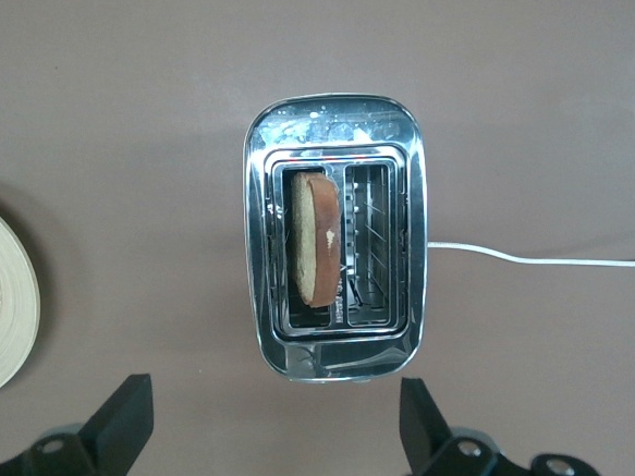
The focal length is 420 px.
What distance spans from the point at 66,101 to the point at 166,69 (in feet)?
0.418

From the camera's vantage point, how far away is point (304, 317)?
0.381 m

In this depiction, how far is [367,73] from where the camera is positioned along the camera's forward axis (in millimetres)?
507

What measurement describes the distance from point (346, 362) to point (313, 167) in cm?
17.4

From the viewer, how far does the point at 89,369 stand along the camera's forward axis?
0.556 metres

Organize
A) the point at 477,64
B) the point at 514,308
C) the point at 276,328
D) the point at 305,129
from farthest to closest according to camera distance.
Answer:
the point at 514,308 > the point at 477,64 > the point at 276,328 > the point at 305,129

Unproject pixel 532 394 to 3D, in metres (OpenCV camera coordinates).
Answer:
(0.297, 0.218, 0.588)

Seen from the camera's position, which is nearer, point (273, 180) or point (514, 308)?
point (273, 180)

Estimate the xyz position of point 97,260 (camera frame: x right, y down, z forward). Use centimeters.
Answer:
(-28.2, 2.9, 53.2)

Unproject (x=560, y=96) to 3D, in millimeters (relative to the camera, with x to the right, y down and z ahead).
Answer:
(301, -176, 522)

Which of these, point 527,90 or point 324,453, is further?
point 324,453

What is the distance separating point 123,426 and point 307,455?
1.735 ft

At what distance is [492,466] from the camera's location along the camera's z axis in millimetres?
100

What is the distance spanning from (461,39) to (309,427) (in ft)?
1.769

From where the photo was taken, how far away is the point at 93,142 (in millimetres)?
507

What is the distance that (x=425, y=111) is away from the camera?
0.518m

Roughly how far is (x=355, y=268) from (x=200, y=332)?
232 mm

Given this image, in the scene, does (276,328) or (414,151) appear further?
(276,328)

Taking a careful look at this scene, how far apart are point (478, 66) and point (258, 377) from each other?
0.486 m

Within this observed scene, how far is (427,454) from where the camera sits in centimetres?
11.7

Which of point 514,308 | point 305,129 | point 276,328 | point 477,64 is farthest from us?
point 514,308

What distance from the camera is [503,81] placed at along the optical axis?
0.516 metres

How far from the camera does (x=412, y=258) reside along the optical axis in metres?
0.365
